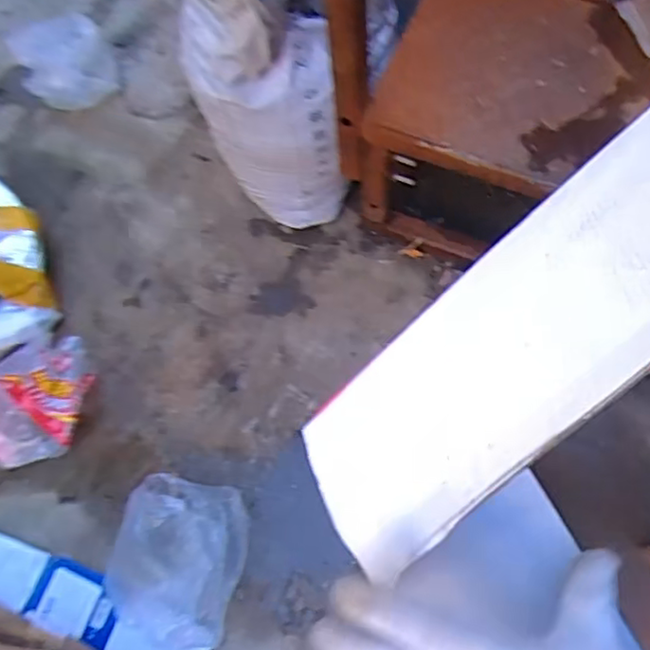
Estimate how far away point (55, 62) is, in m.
1.266
